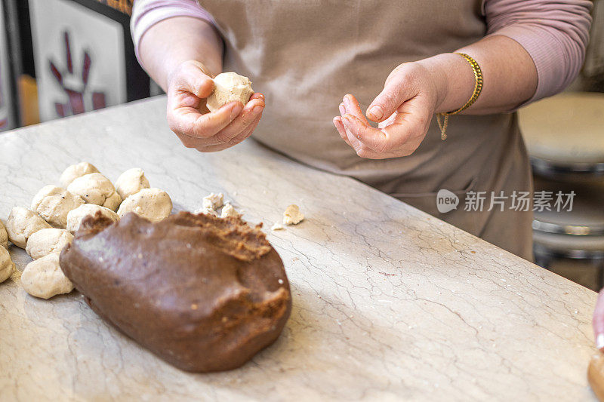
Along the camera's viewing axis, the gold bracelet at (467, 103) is 0.817 m out.
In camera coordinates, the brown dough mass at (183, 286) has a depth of 0.626 m.
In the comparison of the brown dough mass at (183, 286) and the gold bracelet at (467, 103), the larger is the brown dough mass.
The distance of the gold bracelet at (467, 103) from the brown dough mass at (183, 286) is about 0.354 m.
